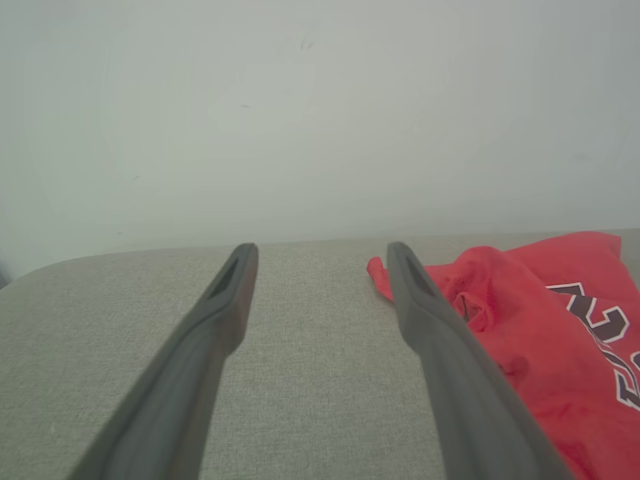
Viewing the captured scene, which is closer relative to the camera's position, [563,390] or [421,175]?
[563,390]

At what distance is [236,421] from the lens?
22.3 centimetres

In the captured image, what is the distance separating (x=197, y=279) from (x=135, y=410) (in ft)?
1.09

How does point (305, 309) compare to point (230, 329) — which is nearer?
point (230, 329)

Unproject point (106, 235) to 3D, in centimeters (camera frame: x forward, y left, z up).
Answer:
(64.8, 41.7, 0.9)

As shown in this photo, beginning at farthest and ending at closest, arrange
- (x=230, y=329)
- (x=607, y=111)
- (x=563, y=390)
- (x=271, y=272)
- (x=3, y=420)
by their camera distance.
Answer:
(x=607, y=111), (x=271, y=272), (x=3, y=420), (x=563, y=390), (x=230, y=329)

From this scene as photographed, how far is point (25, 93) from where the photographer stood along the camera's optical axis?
1.697 feet

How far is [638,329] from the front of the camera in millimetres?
258

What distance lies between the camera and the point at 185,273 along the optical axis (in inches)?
15.42

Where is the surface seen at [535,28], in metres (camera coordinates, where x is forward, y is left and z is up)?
(0.504, -0.358, 0.353)

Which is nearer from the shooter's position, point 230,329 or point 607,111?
point 230,329

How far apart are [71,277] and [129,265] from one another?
6.4cm

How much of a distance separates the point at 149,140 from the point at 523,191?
0.72m

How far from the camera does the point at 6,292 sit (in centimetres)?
38.8

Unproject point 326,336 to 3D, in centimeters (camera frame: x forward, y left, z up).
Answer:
(28.7, -0.6, -8.4)

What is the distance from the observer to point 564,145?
1.974ft

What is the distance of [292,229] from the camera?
65.6 cm

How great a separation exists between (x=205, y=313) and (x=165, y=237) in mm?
638

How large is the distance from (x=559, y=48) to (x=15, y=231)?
1.06 metres

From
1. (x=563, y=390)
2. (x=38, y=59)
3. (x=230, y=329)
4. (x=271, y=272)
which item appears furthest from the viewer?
(x=38, y=59)

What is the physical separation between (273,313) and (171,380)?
25.4 cm

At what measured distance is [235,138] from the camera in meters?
0.57

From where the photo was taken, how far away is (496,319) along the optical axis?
0.846ft
